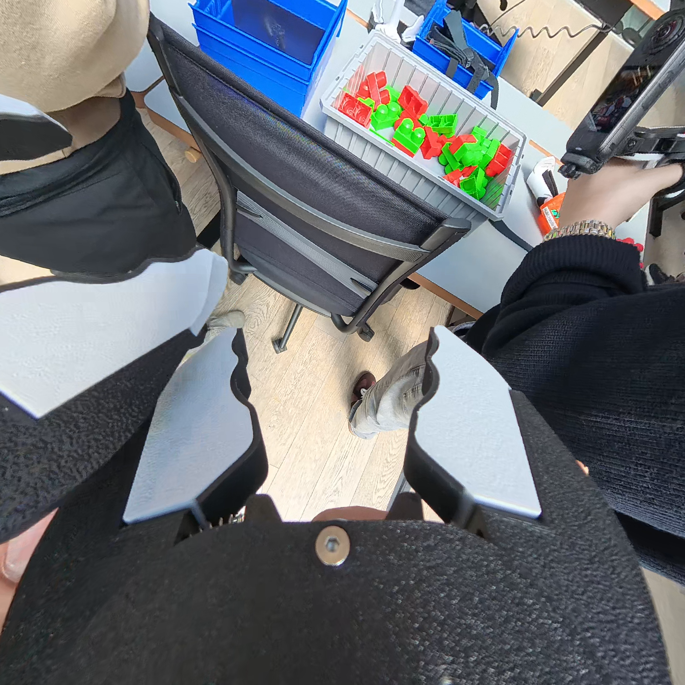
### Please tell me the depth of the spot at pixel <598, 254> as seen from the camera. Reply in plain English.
I'd say 281 millimetres.

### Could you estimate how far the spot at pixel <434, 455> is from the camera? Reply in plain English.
Roughly 69 millimetres.

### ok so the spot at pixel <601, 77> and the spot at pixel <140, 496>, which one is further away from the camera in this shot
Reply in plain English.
The spot at pixel <601, 77> is more distant.

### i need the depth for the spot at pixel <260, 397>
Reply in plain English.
That's 1181 millimetres.

